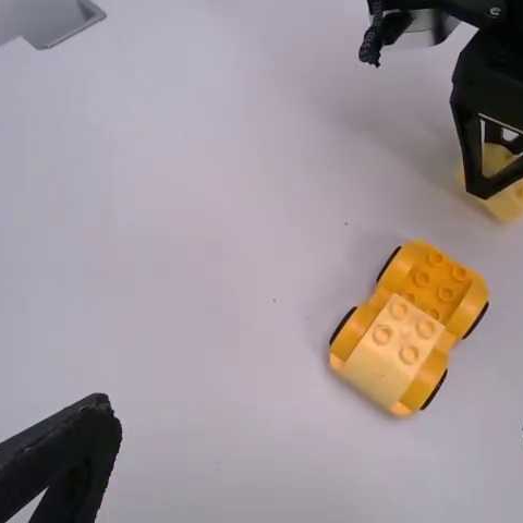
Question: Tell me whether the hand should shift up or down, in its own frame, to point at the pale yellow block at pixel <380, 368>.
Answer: down

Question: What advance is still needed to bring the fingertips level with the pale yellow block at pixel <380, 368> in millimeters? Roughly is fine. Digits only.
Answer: 97

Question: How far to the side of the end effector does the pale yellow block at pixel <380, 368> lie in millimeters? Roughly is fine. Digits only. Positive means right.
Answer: +30

